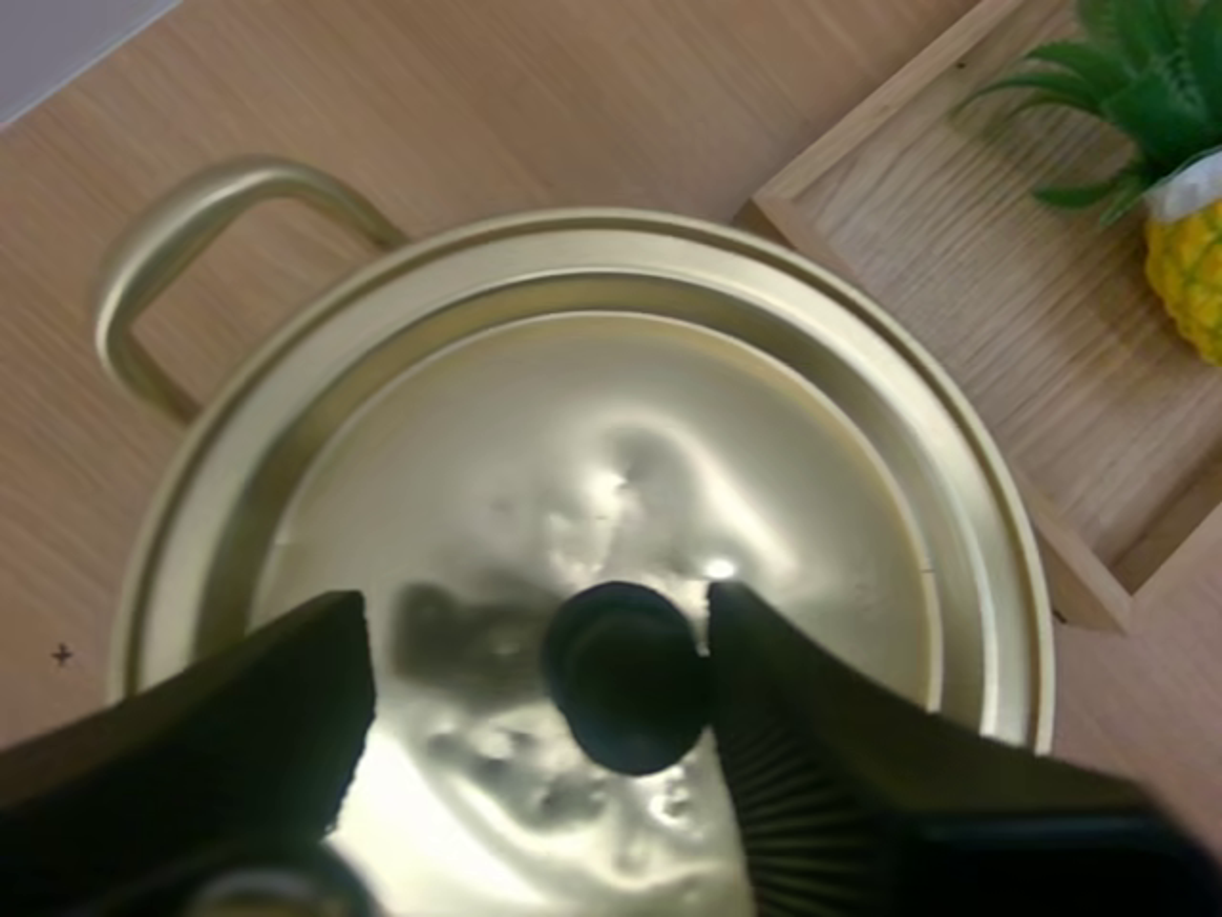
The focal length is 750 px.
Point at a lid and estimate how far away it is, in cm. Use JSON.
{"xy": [545, 405], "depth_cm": 13.6}
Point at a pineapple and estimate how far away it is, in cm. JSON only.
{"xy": [1142, 67], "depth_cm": 18.5}
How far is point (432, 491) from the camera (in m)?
0.133
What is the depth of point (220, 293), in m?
0.207
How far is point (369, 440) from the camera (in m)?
0.133
